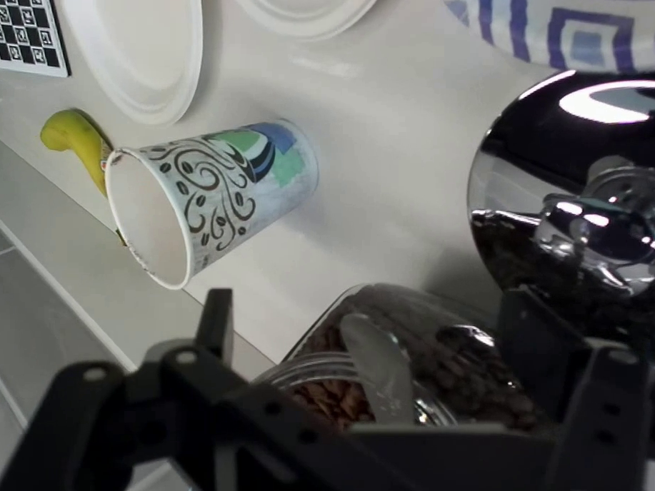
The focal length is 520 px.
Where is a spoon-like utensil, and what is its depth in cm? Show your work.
Position in the image: (378, 360)
Opposite edges: (359, 378), (409, 357)
Span in pixels = √((409 − 359)² + (378 − 357)²) = 54 px
True span ≈ 2.1 cm
Depth = focal length × true span / span in pixels = 520 × 2.1 / 54 = 20.2 cm
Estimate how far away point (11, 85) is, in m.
0.753
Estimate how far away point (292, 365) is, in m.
0.226
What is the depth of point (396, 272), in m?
0.328
